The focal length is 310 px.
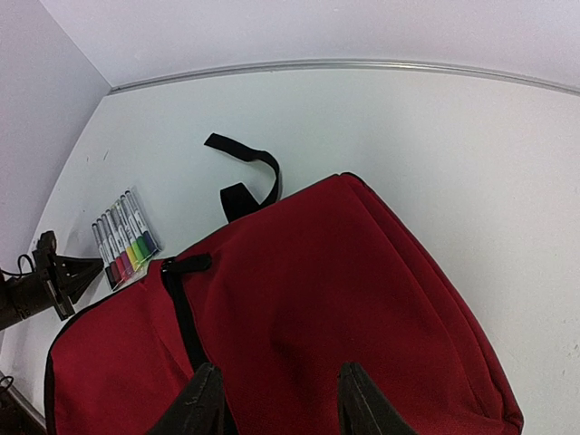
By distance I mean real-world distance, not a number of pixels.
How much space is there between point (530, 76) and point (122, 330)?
2.284 feet

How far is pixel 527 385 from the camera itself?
23.1cm

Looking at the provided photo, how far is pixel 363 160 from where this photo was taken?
397mm

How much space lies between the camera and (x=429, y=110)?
0.404m

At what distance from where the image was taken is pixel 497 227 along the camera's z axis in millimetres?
313

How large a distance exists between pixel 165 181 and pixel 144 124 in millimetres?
177

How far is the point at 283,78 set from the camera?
50.7cm

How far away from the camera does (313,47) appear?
503 millimetres

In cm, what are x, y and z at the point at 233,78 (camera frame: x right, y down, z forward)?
(-9.5, -26.3, 54.4)

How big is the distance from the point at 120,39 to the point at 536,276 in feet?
2.785

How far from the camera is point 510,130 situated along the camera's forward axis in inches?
14.00

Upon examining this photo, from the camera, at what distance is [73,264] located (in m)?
0.397

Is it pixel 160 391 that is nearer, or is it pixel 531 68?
pixel 160 391

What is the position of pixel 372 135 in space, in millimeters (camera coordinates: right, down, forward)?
(123, -114, 410)

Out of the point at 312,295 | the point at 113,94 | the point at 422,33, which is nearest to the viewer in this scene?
the point at 312,295

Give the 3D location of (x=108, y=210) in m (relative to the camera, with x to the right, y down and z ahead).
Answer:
(-0.307, -0.013, 0.489)

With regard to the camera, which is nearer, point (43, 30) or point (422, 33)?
point (422, 33)

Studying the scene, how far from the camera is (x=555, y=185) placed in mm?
307

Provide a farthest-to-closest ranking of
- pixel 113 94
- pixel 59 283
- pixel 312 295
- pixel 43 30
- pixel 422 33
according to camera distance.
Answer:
pixel 113 94, pixel 43 30, pixel 422 33, pixel 59 283, pixel 312 295

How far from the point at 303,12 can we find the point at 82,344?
54.7 cm

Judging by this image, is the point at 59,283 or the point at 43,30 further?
the point at 43,30

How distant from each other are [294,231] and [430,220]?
0.201m

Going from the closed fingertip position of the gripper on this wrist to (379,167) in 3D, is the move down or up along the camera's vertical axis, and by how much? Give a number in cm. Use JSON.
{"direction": "up", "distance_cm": 11.7}

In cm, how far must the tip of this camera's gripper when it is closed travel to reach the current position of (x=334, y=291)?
11.6

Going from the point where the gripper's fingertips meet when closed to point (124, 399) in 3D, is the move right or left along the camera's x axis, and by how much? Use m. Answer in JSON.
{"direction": "left", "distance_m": 0.137}

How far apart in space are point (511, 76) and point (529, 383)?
47.9 cm

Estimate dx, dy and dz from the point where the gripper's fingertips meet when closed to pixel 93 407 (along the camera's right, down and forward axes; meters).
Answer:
(-0.176, 0.122, 0.118)
